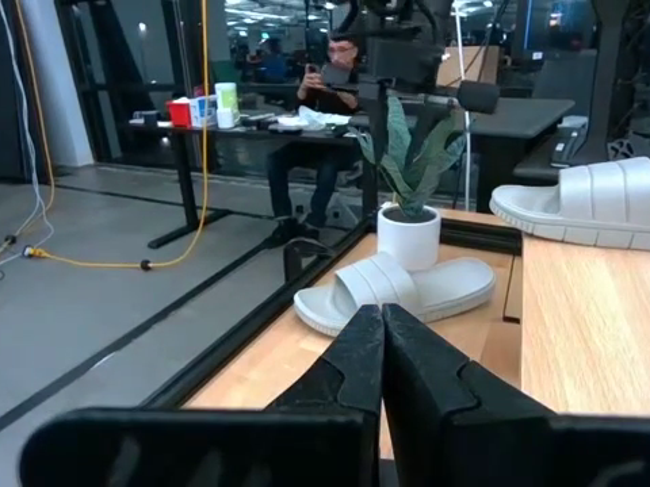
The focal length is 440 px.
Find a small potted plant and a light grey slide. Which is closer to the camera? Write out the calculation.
Small potted plant: at (410, 169), depth: about 61.1 cm
Light grey slide: at (610, 209), depth: about 36.3 cm
Compare the depths: 36.3 < 61.1
Answer: light grey slide
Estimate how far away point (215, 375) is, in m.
0.453
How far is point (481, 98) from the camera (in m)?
0.433
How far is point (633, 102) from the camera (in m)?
0.561
